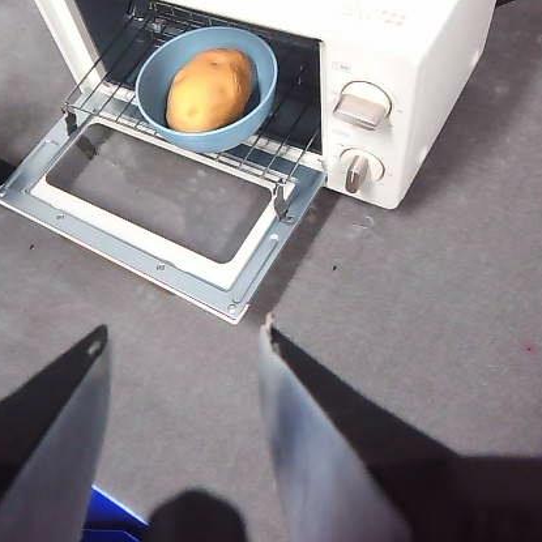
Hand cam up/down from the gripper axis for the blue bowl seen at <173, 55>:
up
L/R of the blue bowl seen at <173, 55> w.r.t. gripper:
left
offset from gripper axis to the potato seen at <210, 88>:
0.8 inches to the right; 0.2 inches up
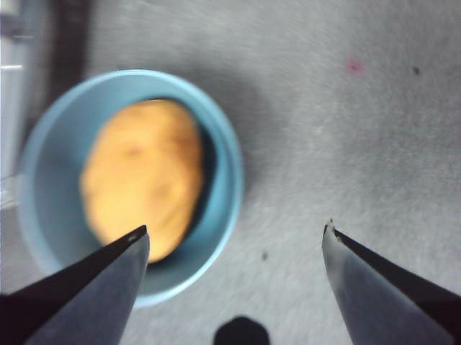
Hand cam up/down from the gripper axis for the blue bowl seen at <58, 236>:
down
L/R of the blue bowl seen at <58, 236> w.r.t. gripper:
left
